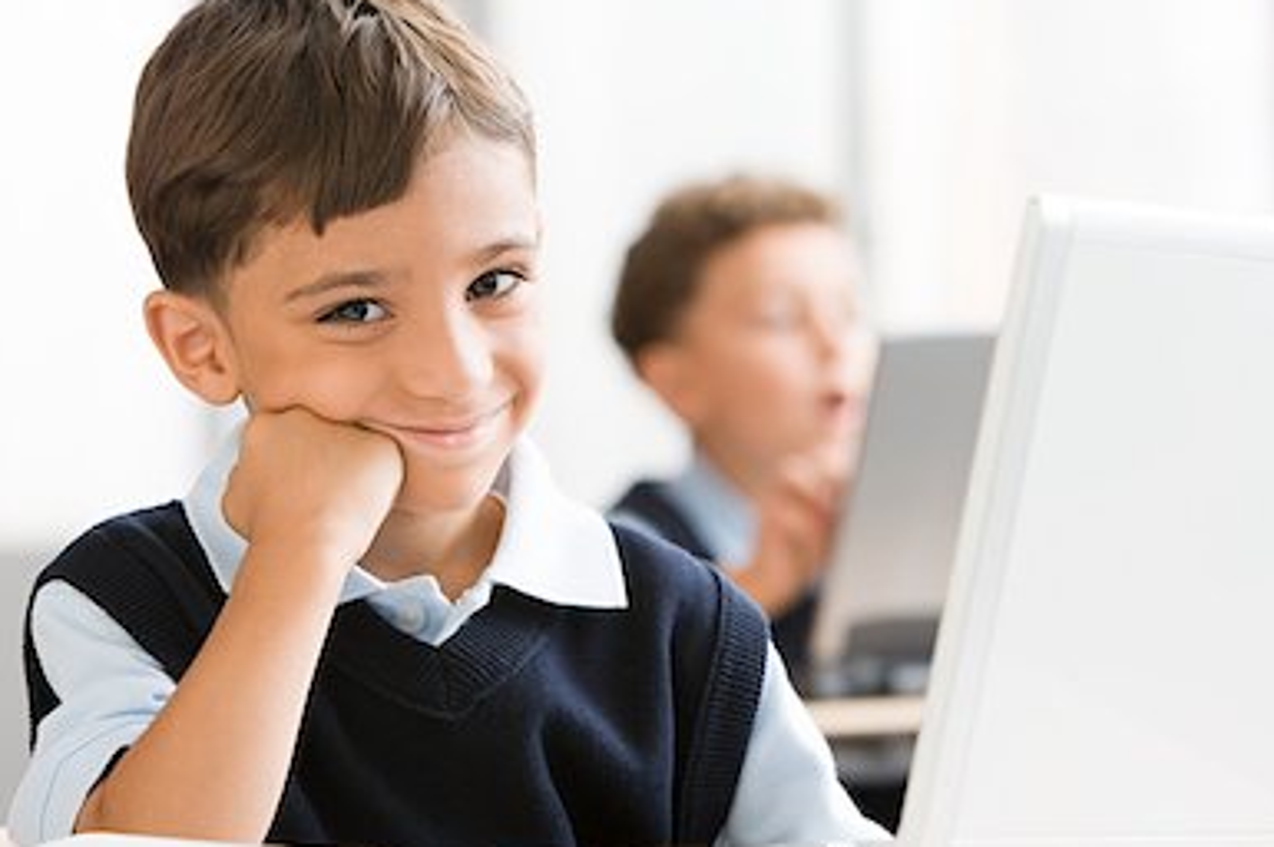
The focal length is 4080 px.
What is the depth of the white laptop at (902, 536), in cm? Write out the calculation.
Edge pixels: (939, 334), (861, 696)
Actual span: about 21.5 cm
Apparent span = sqrt((939 - 861)^2 + (696 - 334)^2) = 370 px
Depth = focal length * actual span / apparent span = 4080 * 21.5 / 370 = 237.1 cm
